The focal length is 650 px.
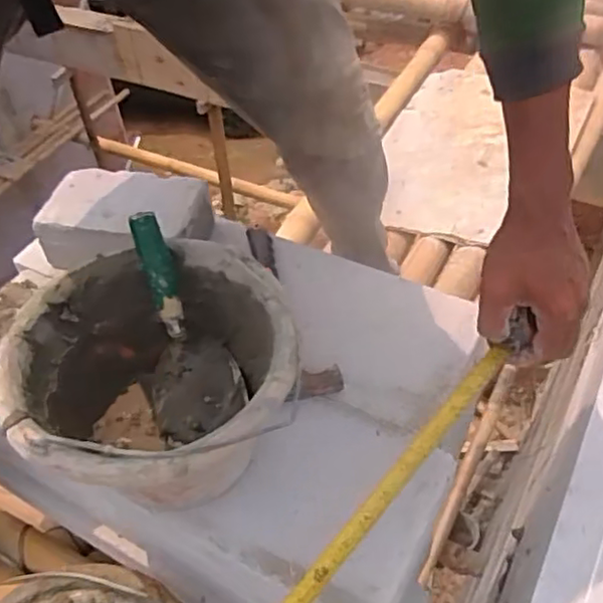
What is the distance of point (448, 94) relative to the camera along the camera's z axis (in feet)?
5.405

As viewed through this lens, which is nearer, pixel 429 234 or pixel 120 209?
pixel 120 209

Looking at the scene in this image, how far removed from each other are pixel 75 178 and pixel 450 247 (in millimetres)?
738

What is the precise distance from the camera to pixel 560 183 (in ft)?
1.710

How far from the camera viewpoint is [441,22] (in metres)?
1.871

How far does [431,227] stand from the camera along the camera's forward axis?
1.319 metres

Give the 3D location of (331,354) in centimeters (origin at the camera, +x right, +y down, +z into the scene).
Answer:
(3.2, 5.8, 70.8)

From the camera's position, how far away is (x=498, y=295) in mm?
527

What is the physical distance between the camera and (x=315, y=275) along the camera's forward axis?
789mm

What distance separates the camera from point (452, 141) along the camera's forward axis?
148.6cm

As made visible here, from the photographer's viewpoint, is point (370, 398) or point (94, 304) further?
point (370, 398)

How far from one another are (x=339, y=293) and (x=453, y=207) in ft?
2.167

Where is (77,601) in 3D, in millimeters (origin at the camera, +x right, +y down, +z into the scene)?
(-221, 297, 624)

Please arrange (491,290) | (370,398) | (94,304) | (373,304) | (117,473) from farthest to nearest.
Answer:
(373,304), (370,398), (94,304), (491,290), (117,473)

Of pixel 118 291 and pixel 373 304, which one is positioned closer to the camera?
pixel 118 291

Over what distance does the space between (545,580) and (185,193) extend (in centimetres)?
58.7

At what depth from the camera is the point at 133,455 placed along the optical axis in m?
0.467

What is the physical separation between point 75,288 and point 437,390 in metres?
0.383

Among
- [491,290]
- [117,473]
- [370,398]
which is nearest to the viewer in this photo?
[117,473]

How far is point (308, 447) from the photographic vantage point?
2.101 feet

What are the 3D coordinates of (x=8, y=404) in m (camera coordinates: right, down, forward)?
(-0.232, 0.081, 0.504)

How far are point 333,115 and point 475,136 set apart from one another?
860 millimetres

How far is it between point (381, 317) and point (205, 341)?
0.219 meters
